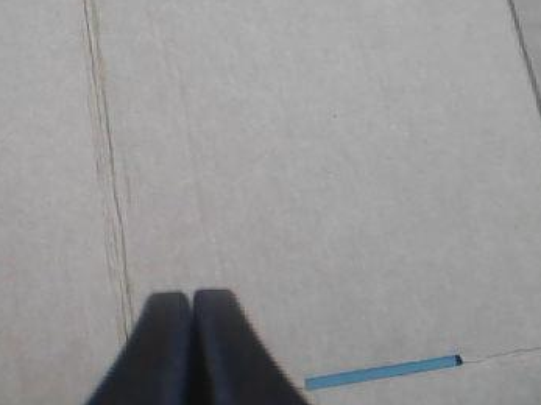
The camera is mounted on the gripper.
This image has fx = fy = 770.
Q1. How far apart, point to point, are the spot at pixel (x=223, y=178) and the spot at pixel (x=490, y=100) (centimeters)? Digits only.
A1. 11.9

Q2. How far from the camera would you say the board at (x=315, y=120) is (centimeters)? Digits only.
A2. 30.1

